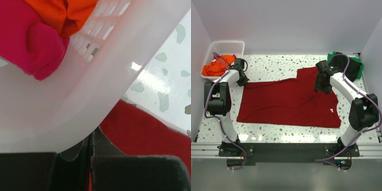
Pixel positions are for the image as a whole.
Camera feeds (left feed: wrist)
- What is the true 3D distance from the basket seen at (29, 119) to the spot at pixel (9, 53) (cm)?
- 3.1 cm.
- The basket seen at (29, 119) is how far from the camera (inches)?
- 2.4 in.
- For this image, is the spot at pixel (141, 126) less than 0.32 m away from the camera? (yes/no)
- Yes.
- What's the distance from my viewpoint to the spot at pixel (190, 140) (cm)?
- 18.4 cm.
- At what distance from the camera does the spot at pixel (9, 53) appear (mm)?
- 69 mm.
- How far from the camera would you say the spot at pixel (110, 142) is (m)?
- 0.090 m.
